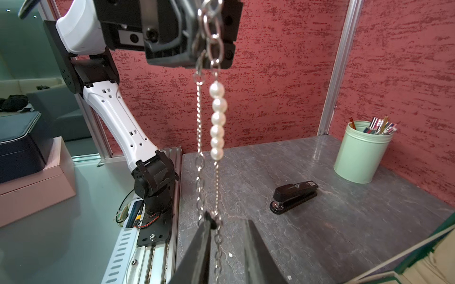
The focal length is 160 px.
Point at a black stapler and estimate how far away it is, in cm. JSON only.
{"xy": [291, 194], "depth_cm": 40.4}
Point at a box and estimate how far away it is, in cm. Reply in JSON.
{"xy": [41, 182], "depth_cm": 41.9}
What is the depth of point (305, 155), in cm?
63.6
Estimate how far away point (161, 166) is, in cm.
37.5
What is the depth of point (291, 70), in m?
0.68
